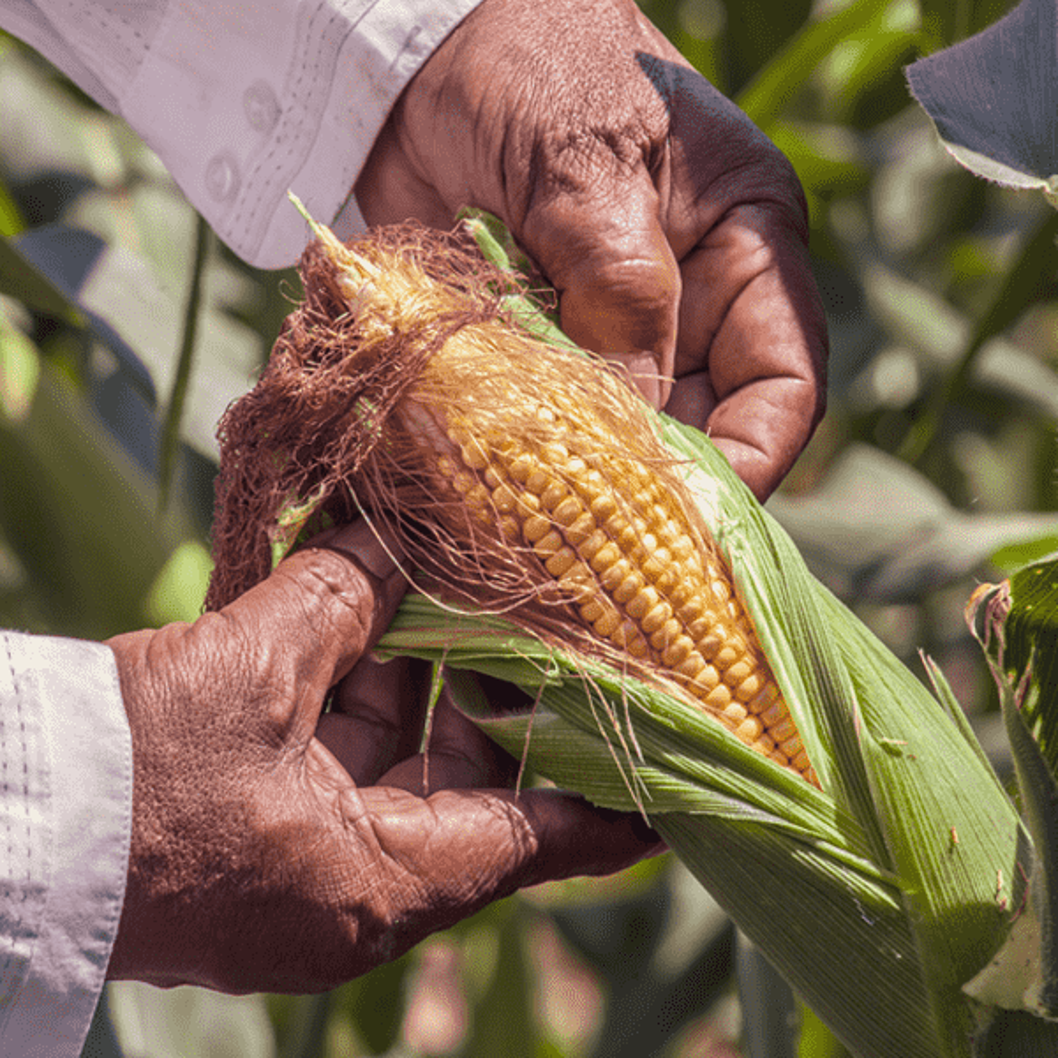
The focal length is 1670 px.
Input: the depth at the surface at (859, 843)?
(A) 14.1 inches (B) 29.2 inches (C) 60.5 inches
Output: A
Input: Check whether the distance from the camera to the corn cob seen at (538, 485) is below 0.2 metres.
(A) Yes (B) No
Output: B
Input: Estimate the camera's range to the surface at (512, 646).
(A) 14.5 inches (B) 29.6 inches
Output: A
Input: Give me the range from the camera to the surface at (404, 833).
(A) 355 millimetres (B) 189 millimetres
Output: A
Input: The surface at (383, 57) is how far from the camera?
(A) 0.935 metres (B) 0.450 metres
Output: B
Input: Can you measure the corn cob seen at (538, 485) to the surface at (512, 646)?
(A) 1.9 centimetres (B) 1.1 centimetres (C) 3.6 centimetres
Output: C
